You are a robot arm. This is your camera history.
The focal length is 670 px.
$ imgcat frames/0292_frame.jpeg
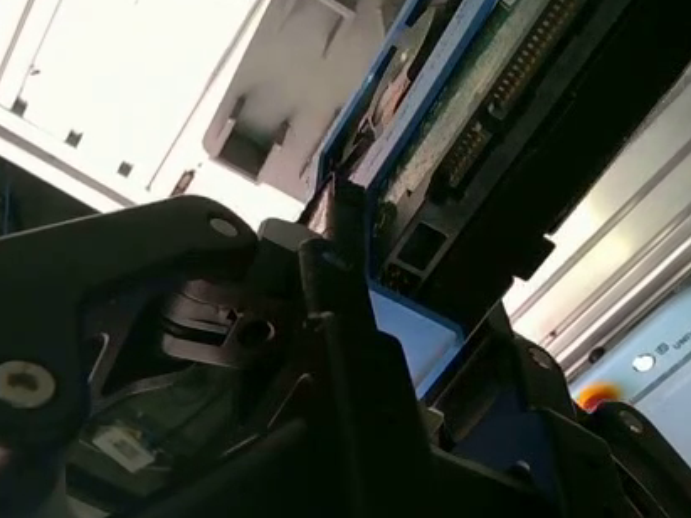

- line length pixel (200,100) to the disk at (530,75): 37.6 centimeters
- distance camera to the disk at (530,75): 11.9 centimeters
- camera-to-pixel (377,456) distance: 7.7 centimeters
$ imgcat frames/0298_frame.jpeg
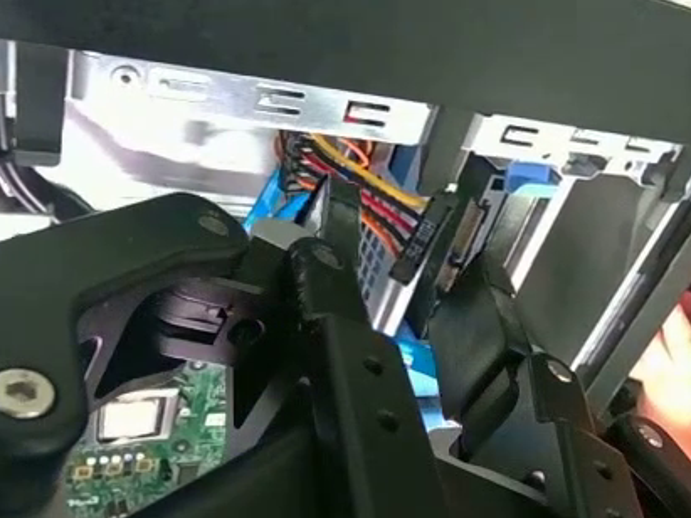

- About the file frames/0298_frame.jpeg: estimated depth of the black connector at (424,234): 16.4 centimeters
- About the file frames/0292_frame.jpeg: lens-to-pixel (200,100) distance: 46.3 centimeters
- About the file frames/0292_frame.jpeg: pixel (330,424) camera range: 8.2 centimeters
